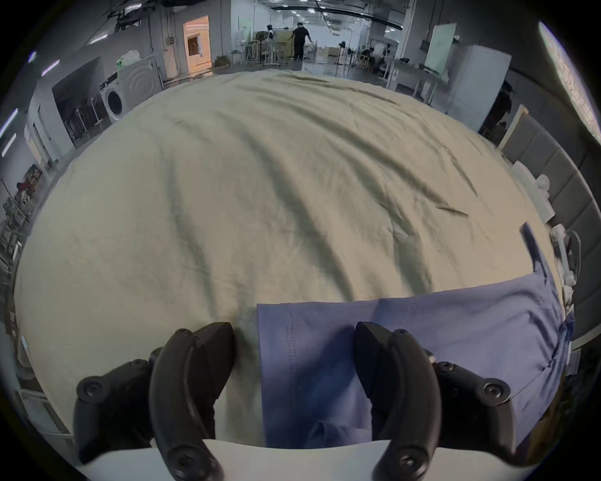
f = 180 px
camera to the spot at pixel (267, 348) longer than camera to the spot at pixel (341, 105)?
no
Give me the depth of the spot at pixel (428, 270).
11.6 centimetres
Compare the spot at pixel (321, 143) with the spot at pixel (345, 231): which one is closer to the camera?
the spot at pixel (345, 231)
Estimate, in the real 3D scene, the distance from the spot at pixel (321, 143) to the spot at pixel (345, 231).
11.8 centimetres
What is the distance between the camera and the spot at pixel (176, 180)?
14.6 centimetres
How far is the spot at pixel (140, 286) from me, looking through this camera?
9.5 centimetres
